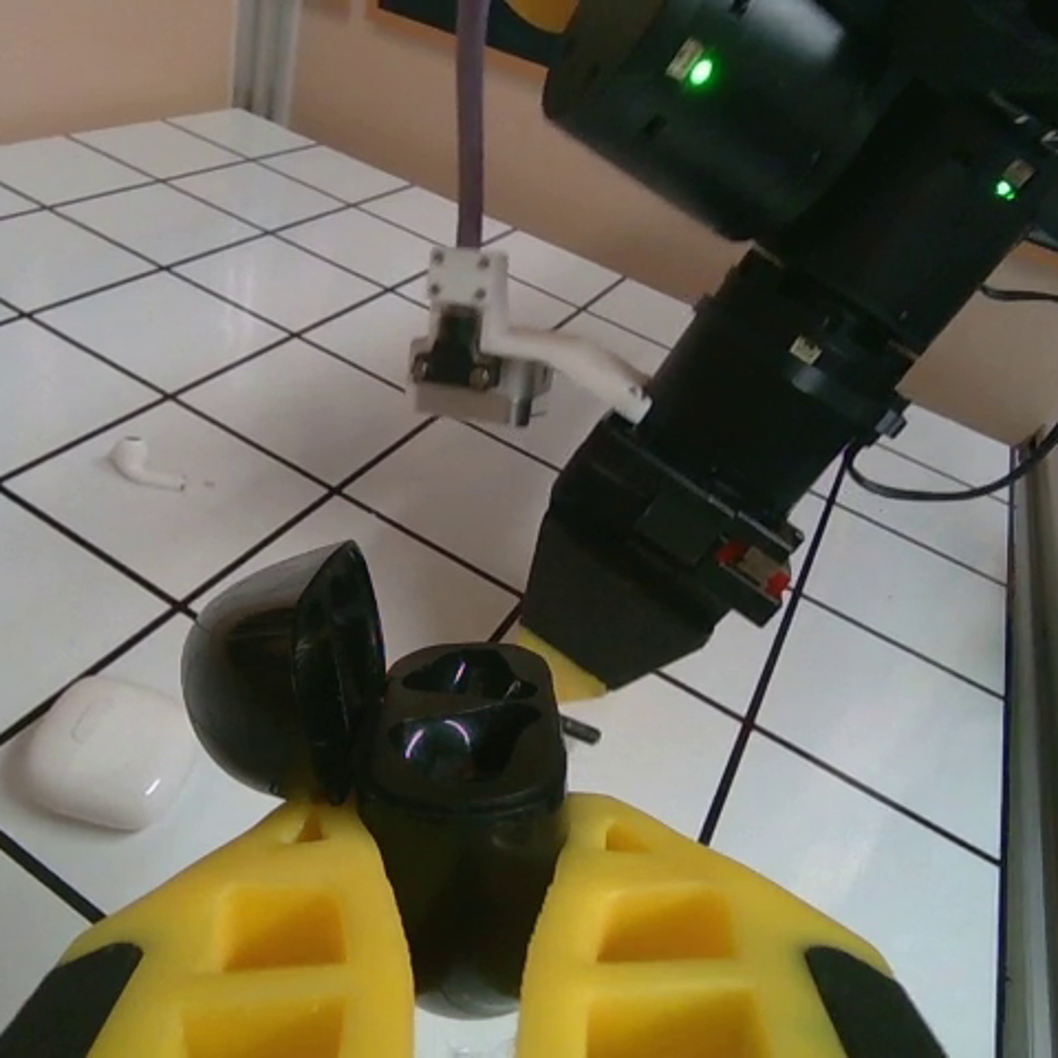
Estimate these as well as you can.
Question: relative to the black charging case at (472,805), is the closed white case at (113,750) left or right in the picture?
Answer: left

Question: Do you think the closed white case at (113,750) is too wide for the gripper fingers if they open to 2cm?
Answer: yes

Question: Which is it in the photo: is the closed white case at (113,750) up or down from the white earbud?
Answer: down

Question: The black charging case at (472,805): which way does the white earbud have to move to get there, right or left?
Answer: right

